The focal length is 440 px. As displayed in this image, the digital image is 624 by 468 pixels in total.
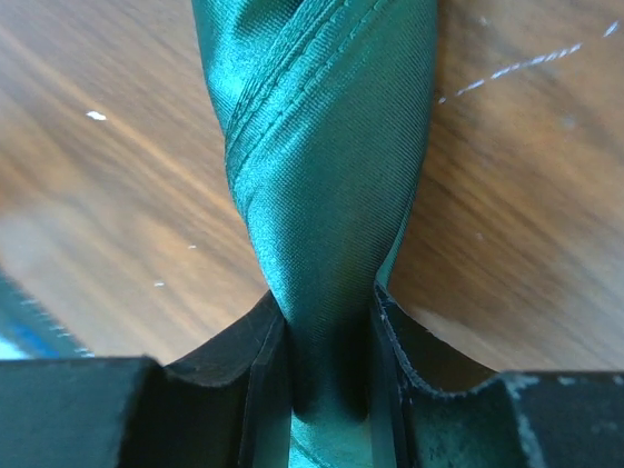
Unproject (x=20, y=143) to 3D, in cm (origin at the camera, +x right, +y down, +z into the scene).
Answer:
(-15.1, -4.7, 23.3)

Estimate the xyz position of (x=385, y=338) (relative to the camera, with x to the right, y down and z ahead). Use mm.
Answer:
(16, 22, 92)

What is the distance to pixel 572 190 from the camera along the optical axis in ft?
0.332

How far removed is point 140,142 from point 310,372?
120mm

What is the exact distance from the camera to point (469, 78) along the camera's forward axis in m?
0.101

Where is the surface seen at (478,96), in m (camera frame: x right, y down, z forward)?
(0.040, -0.033, 0.102)

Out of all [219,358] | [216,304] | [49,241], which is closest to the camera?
[219,358]

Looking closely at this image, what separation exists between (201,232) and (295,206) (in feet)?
0.341

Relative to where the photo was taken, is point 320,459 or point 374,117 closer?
point 374,117

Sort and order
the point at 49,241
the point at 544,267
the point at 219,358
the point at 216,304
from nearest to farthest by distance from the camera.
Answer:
the point at 219,358 < the point at 544,267 < the point at 216,304 < the point at 49,241

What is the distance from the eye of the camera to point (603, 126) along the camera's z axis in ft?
0.299

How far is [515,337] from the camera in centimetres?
13.1

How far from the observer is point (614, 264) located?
10.4 centimetres

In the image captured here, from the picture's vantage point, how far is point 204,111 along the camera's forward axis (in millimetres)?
152

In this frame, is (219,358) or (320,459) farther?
(320,459)

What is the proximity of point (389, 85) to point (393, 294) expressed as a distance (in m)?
0.081

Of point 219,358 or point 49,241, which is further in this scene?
point 49,241

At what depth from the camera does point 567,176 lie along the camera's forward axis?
10.0 cm

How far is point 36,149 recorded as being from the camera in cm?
22.8

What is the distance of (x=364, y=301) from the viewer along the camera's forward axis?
10.9cm

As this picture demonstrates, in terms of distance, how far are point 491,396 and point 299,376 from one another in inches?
3.27

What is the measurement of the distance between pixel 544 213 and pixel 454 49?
4.6 centimetres

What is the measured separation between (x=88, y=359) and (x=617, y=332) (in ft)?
0.418
